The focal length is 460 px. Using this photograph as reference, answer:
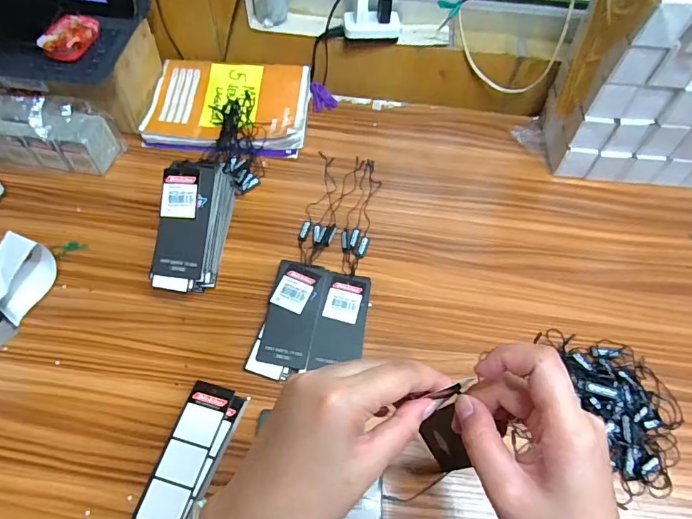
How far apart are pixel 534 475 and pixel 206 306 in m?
0.35

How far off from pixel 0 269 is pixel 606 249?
650 mm

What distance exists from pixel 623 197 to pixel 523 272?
182 mm

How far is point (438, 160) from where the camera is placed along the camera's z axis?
61.6cm

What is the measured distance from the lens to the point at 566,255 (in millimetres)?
525

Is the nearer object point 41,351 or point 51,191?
point 41,351

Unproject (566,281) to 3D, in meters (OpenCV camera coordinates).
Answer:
(0.243, 0.025, 0.513)

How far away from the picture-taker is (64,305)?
1.538 ft

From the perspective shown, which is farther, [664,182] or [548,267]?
[664,182]

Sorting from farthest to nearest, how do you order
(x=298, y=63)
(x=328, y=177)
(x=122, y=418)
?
(x=298, y=63) → (x=328, y=177) → (x=122, y=418)

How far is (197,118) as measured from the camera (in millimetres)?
616

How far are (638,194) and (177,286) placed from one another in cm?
55.0

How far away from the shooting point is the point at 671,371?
1.490 feet

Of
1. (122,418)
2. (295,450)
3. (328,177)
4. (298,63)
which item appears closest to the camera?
(295,450)

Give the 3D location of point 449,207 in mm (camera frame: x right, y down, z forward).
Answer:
(124, -61, 565)

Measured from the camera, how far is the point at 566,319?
48.8 cm

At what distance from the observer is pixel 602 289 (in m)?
0.51

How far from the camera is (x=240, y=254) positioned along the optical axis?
1.681 ft

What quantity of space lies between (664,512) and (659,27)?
0.43 metres

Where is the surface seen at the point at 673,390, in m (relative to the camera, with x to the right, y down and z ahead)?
(0.317, 0.128, 0.443)

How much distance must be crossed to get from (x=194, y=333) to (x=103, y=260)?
144mm

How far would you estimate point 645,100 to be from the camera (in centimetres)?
50.7

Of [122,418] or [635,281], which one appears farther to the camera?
[635,281]
